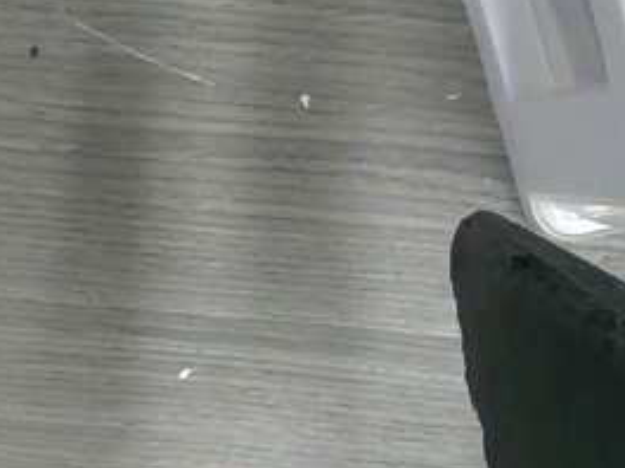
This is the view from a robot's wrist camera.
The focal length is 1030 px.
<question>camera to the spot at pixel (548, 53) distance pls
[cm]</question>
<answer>23.1cm.</answer>
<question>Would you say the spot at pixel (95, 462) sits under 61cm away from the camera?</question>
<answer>Yes.</answer>
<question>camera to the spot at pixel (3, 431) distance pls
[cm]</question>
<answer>24.6cm.</answer>
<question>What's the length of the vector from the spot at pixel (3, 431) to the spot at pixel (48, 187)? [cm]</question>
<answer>6.0cm.</answer>
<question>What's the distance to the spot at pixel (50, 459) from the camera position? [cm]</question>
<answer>24.9cm.</answer>
